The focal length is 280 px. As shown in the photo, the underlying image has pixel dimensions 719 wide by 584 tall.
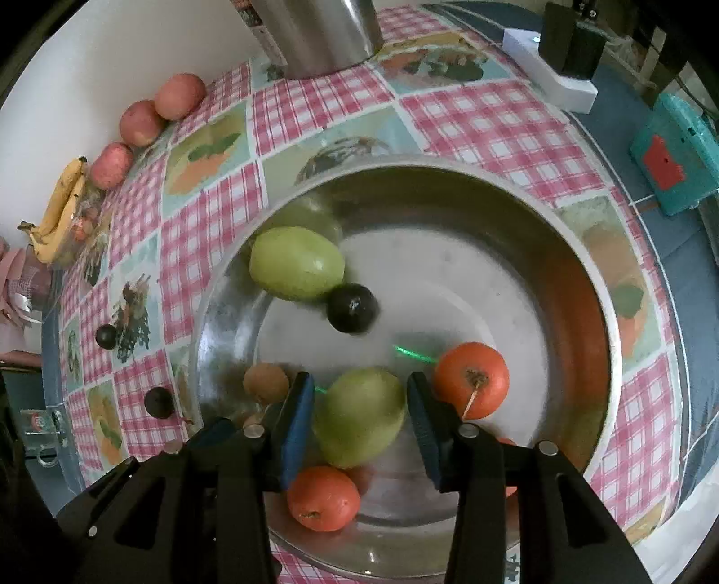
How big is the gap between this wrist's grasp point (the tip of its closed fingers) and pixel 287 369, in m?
0.055

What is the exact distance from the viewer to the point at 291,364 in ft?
0.531

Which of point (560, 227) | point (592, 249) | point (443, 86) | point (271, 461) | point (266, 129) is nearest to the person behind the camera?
point (271, 461)

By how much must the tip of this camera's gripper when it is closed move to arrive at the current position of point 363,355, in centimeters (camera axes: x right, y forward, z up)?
(0.2, 2.4, 1.0)

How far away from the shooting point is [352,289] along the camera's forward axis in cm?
13.8

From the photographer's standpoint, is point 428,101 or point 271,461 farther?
point 428,101

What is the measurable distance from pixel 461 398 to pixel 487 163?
0.148 meters

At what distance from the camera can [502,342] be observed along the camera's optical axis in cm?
13.5

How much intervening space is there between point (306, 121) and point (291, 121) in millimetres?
17

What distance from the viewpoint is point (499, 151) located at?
14.9 centimetres

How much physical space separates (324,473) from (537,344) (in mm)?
135

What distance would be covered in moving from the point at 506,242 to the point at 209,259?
0.205m

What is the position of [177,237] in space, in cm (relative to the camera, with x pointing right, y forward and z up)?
(-16.6, 20.8, 6.6)

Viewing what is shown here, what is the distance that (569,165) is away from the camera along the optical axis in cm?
13.5

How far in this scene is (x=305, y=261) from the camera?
0.131 m

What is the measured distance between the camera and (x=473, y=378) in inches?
4.21

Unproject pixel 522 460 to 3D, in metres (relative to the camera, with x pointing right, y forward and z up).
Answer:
(0.051, 0.066, -0.047)

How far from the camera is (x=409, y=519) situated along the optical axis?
12.9 cm

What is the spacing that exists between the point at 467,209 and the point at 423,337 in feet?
0.243

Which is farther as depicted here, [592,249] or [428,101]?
[428,101]

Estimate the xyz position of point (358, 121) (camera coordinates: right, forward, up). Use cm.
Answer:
(0.0, 17.8, 14.6)

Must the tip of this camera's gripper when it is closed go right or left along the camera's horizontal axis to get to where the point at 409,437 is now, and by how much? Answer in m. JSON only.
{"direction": "right", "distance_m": 0.027}

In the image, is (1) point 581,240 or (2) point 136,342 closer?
(1) point 581,240

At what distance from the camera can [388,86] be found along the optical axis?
17.8 cm

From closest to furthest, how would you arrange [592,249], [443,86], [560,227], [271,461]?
[271,461], [560,227], [592,249], [443,86]

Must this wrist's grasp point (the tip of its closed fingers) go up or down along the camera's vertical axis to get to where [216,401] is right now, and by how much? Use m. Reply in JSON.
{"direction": "down", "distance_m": 0.020}

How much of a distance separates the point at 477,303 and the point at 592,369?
7.6 cm
